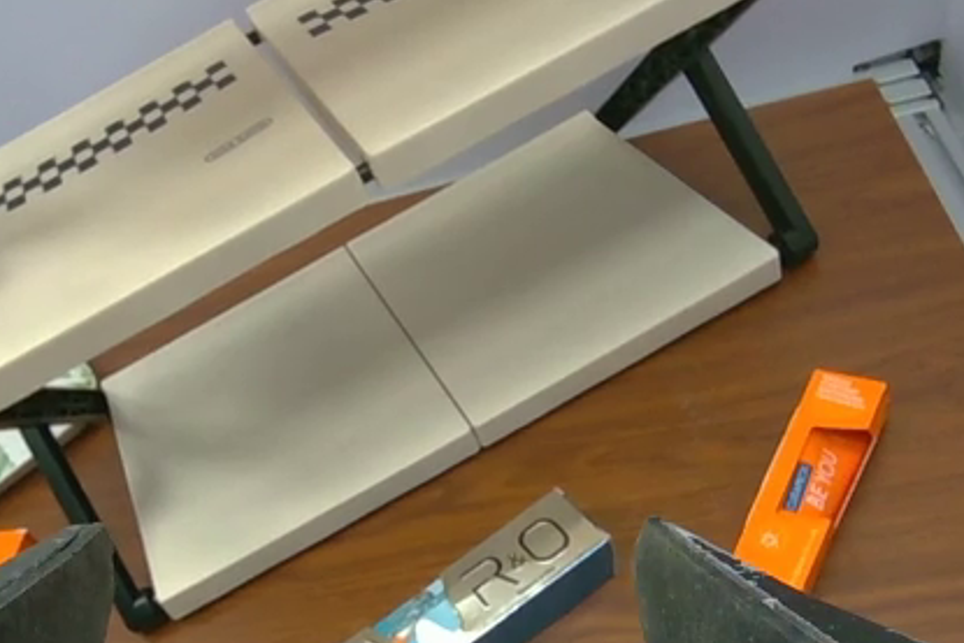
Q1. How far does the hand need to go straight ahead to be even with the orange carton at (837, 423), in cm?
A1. Approx. 23.6 centimetres.

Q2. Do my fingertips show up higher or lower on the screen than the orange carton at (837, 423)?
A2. The fingertips are lower in the shot.

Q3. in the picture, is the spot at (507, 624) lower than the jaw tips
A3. Yes.

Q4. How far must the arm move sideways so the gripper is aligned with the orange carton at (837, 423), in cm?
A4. About 24.8 centimetres to the right.

